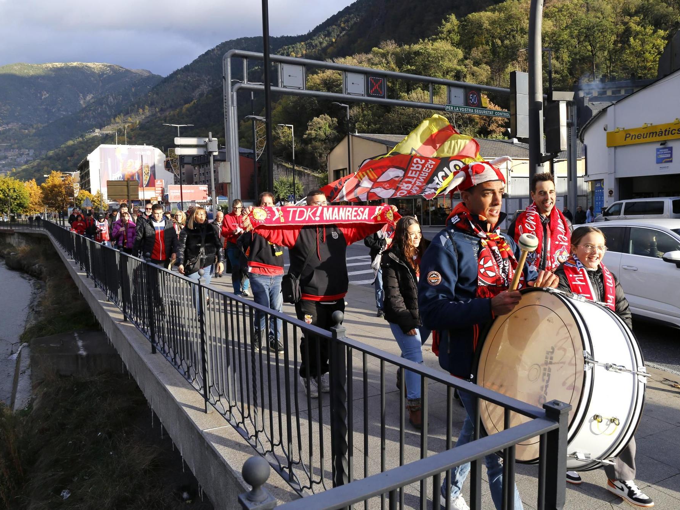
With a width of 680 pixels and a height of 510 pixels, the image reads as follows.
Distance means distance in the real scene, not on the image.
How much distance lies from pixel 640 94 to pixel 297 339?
24.0 meters

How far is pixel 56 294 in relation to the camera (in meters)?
22.2

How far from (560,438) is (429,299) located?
1.18 metres

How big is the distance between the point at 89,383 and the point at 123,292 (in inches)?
97.1

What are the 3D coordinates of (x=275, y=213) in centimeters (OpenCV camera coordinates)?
(-59, -38, 522)

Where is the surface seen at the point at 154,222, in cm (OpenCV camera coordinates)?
(-391, -68, 1194)

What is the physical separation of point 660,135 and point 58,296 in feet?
77.4

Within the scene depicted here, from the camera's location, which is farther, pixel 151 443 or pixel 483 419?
pixel 151 443

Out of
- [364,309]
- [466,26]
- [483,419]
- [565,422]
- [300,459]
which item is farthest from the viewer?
[466,26]

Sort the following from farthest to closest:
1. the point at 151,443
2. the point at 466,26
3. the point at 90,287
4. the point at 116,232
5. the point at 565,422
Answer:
1. the point at 466,26
2. the point at 116,232
3. the point at 90,287
4. the point at 151,443
5. the point at 565,422

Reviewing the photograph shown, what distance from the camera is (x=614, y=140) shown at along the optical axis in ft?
78.9

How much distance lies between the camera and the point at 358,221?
5.39 m

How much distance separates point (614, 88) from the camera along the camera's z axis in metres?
50.4

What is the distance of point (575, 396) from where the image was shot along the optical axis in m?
2.33

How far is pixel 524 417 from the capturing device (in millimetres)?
2220

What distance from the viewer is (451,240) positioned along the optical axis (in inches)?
109

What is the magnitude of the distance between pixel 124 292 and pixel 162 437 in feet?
8.20

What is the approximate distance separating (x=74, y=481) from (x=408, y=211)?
529 cm

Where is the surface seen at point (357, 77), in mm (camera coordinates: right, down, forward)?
(542, -5624, 17930)

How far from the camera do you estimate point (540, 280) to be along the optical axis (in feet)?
8.87

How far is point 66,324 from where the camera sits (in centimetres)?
1615

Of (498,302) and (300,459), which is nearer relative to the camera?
(498,302)

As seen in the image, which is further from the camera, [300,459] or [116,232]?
[116,232]
